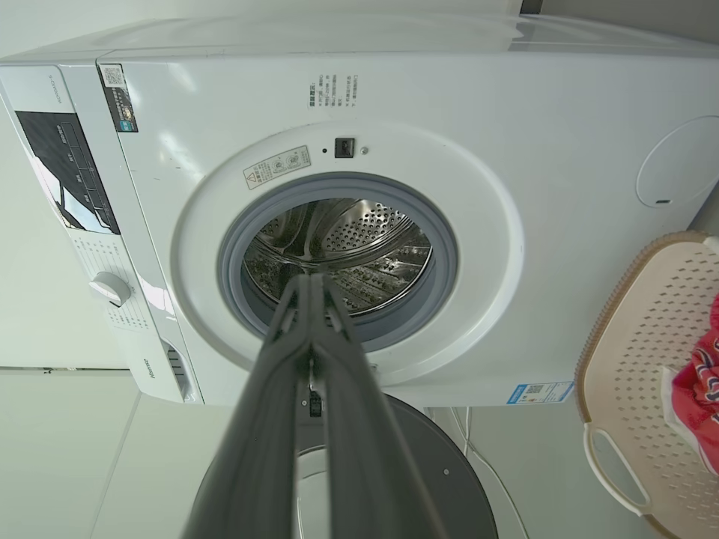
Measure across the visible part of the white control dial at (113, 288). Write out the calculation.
True size ~ 5.3 cm
Opposite edges: (96, 275), (127, 299)
Size in the image = sqrt((127 - 96)**2 + (299 - 275)**2) = 39 px
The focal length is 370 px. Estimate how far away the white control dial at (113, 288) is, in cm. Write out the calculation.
Distance from the camera = focal length * true size / size in the image = 370 * 5.3 / 39 = 50.3 cm
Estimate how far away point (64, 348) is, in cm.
150.3
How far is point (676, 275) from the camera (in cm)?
40.9
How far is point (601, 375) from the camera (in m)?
0.501
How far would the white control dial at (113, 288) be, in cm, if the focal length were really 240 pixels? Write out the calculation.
Distance from the camera = focal length * true size / size in the image = 240 * 5.3 / 39 = 32.6 cm
